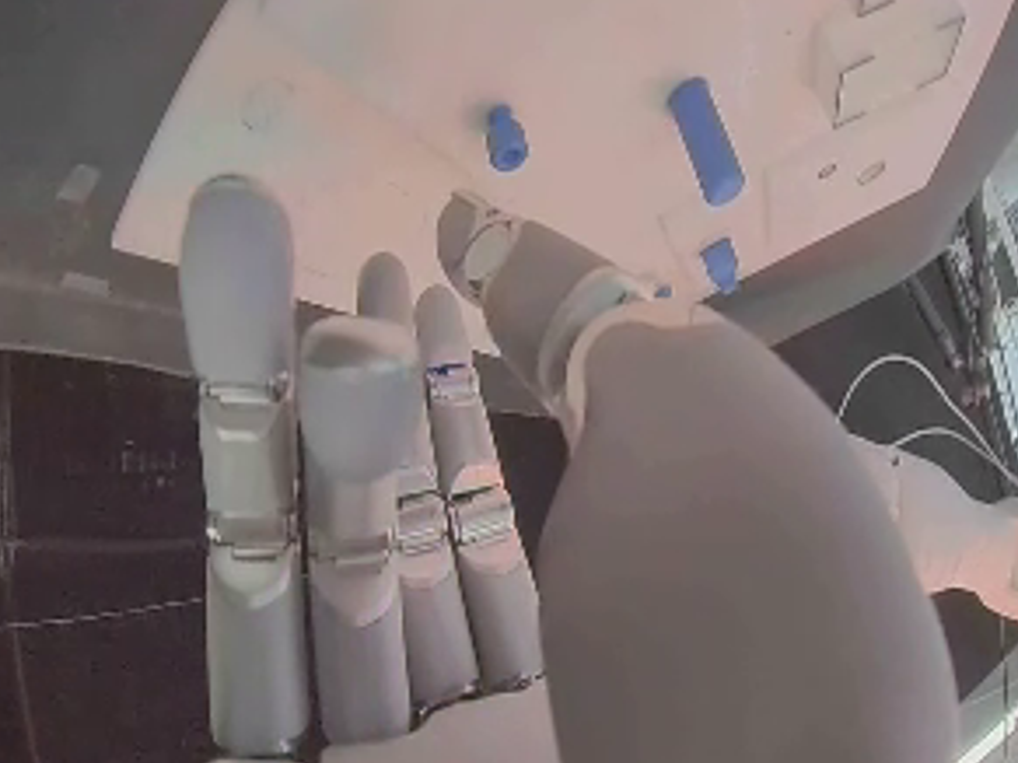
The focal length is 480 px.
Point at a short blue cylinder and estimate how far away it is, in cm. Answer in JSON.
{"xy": [711, 155], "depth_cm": 15.7}
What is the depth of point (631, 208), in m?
0.24
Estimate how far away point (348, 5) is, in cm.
9.8
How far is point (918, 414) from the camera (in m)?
0.68
